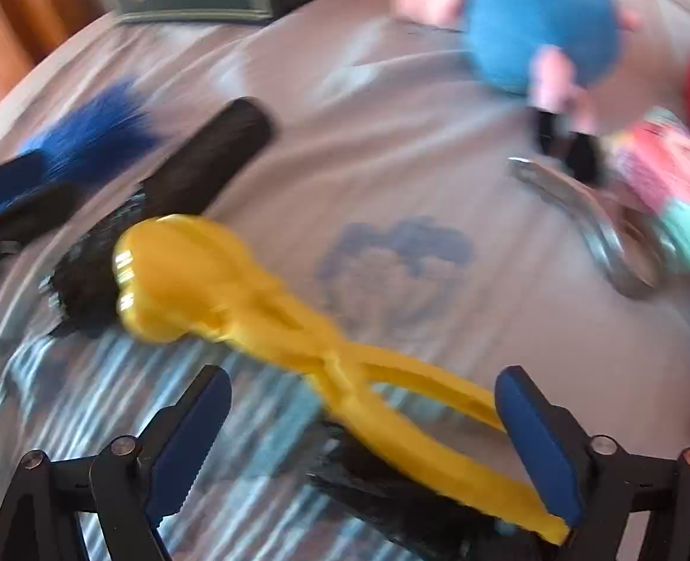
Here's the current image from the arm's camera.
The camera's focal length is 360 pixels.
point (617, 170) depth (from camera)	15.5cm
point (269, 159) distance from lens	19.3cm
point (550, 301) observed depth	15.2cm
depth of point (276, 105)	21.1cm
